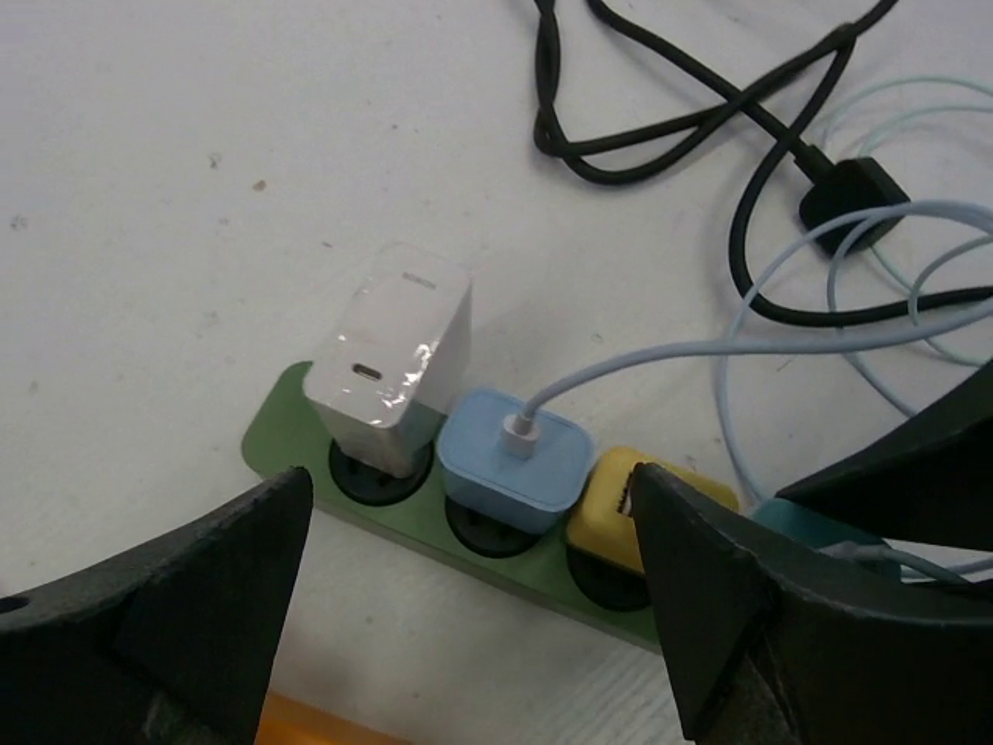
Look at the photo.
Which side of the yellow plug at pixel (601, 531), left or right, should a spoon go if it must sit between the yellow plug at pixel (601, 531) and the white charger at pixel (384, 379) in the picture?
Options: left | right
left
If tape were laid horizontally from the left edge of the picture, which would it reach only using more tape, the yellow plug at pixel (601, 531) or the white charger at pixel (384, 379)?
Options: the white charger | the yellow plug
the yellow plug
